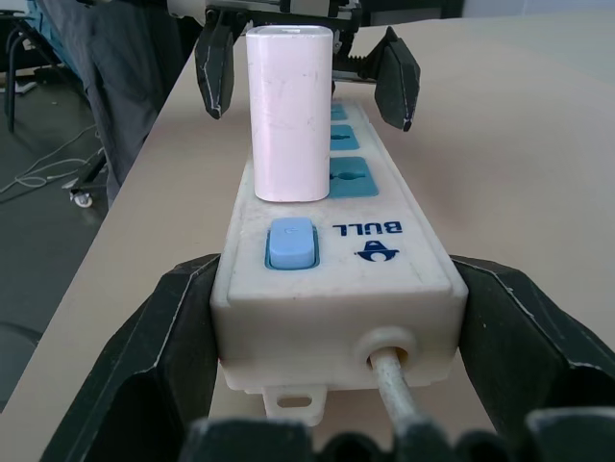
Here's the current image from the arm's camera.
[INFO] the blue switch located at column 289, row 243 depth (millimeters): 89
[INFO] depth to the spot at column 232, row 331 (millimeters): 82
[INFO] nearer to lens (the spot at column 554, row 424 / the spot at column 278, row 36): spot at column 554, row 424
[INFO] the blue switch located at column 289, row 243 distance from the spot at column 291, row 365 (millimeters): 28
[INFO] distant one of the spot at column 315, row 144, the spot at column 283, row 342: spot at column 315, row 144
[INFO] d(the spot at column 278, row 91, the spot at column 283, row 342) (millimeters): 62
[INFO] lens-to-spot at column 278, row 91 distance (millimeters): 98
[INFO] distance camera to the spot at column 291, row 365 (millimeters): 88
